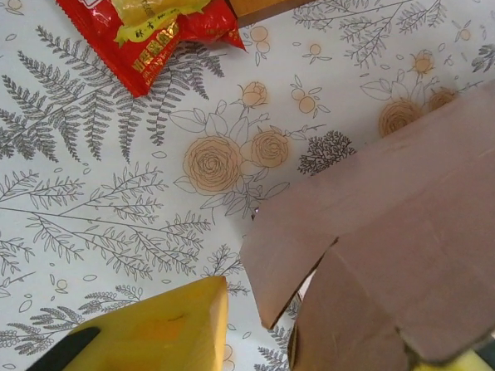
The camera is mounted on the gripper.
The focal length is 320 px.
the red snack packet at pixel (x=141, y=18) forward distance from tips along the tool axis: 14.1 cm
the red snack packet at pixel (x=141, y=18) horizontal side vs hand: left
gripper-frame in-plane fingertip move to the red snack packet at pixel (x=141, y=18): 7.7 cm to the left, 7.1 cm up
